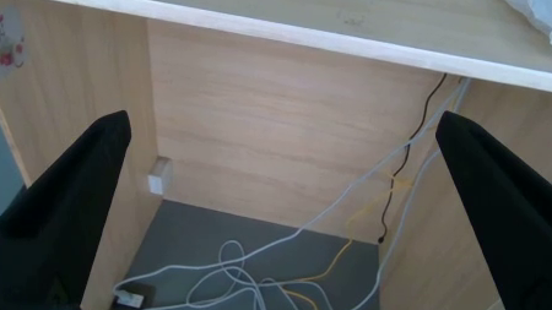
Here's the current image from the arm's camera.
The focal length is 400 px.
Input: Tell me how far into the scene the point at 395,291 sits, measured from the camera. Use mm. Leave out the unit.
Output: 1064
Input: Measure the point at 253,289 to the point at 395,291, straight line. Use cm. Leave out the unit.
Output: 37.7
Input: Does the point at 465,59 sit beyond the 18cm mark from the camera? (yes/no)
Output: Yes
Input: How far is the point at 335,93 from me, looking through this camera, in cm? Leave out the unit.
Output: 93.5
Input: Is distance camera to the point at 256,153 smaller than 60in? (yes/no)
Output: Yes
